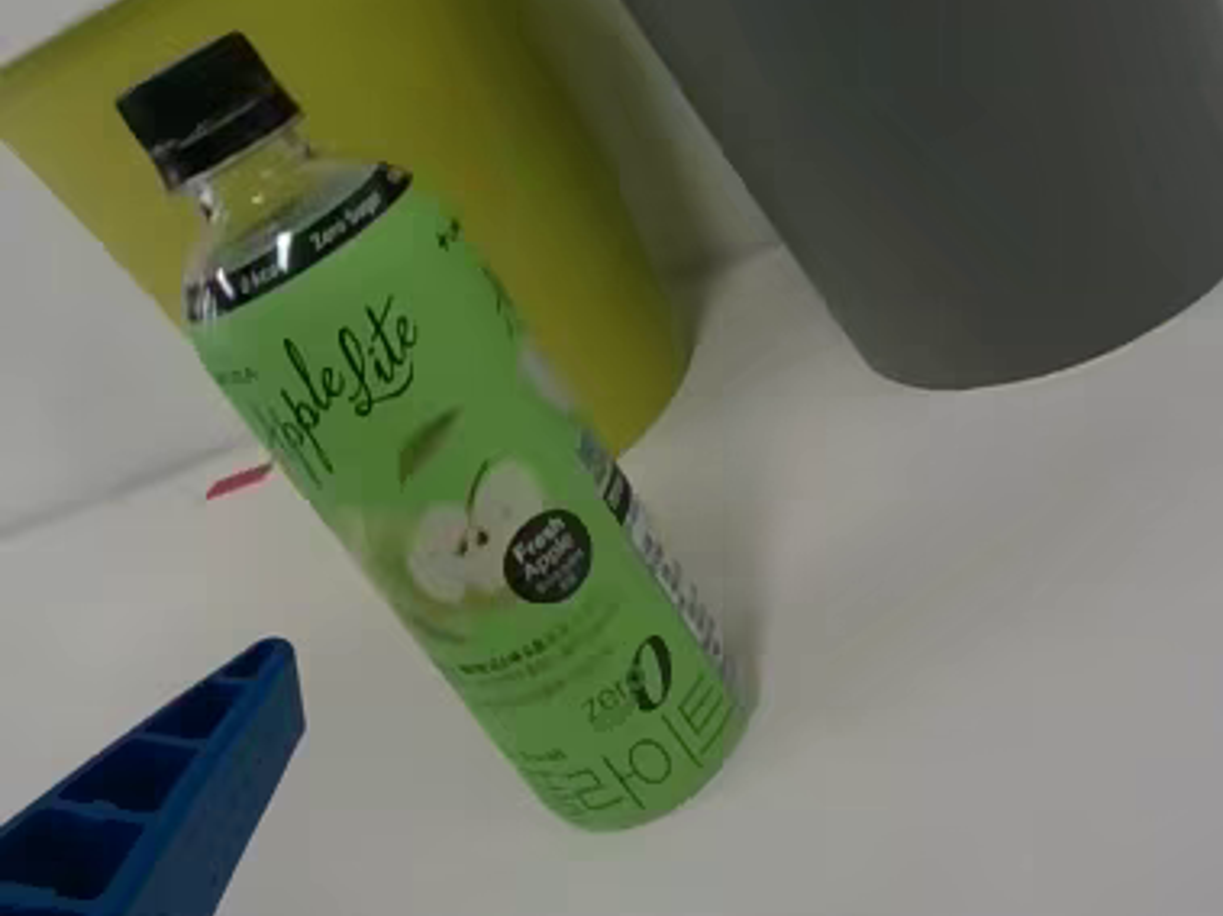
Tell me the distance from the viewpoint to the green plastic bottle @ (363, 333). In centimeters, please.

I'd estimate 25.7 cm.

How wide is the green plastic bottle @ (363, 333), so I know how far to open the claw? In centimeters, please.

roughly 5.8 cm

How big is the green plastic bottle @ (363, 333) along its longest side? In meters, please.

Approximately 0.205 m.

